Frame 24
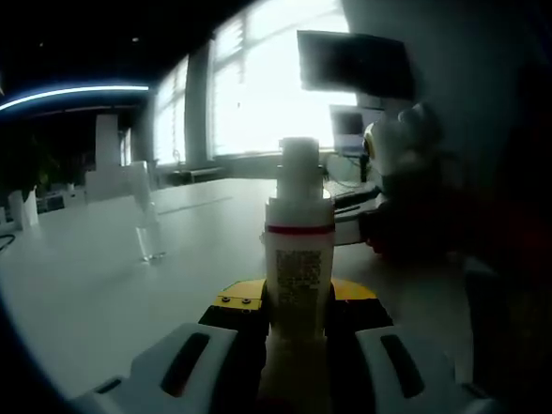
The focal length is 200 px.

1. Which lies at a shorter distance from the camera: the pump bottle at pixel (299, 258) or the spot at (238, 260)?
the pump bottle at pixel (299, 258)
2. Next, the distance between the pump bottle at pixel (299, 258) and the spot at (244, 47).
232.7 cm
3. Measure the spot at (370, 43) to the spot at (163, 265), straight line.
117.8 cm
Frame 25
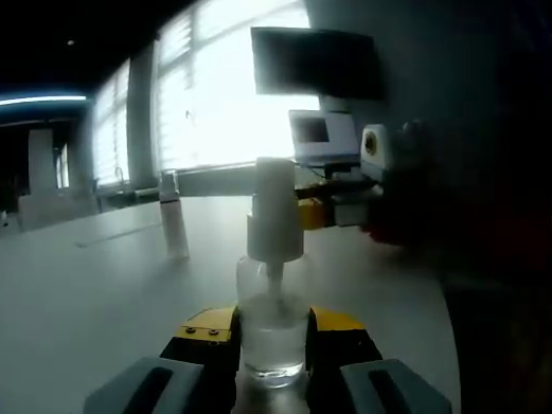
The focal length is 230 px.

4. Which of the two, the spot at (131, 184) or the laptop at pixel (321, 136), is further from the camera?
the spot at (131, 184)
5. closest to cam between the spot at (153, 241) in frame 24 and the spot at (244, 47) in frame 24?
the spot at (153, 241) in frame 24
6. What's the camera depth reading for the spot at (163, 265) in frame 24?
20.2 cm
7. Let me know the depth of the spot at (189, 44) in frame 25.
161.0 cm
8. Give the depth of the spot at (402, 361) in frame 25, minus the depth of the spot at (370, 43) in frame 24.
-58.1 cm
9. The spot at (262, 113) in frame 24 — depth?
162.4 cm
